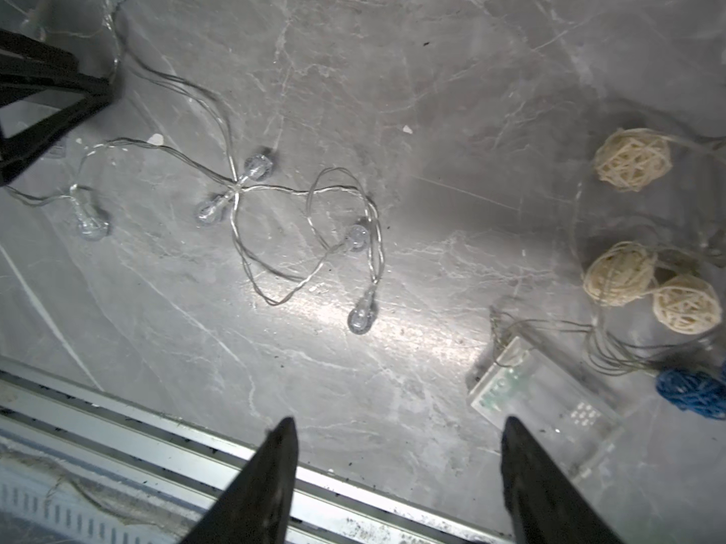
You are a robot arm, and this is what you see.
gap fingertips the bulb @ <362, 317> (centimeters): 13.3
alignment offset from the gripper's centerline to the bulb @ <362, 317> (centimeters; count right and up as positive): [-2.0, -5.5]
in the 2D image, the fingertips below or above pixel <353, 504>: above
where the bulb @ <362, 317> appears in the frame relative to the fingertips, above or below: above
